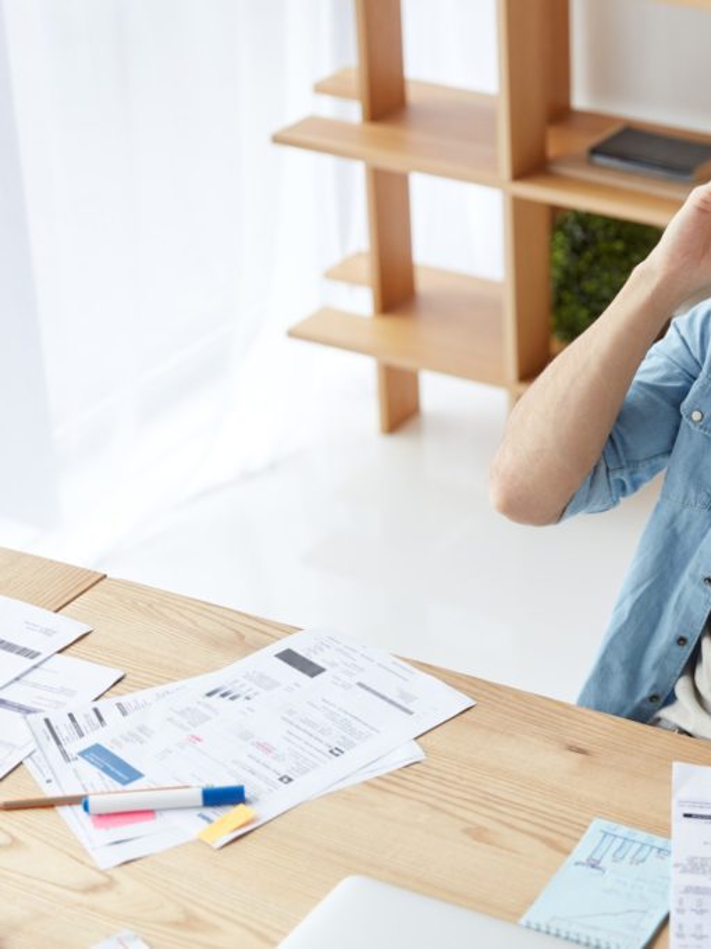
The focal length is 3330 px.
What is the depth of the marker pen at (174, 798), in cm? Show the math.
Edges: (81, 805), (246, 794)
Physical size parallel to the image plane: about 14.5 cm
Size in the image = sqrt((246 - 81)^2 + (805 - 794)^2) = 165 px
Distance from the camera = focal length * physical size / size in the image = 3330 * 14.5 / 165 = 292.6 cm
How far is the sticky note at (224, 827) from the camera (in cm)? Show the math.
Edges: (202, 842), (254, 809)
Physical size parallel to the image plane: about 5.4 cm
Size in the image = sqrt((254 - 202)^2 + (842 - 809)^2) = 62 px
Distance from the camera = focal length * physical size / size in the image = 3330 * 5.4 / 62 = 290.0 cm
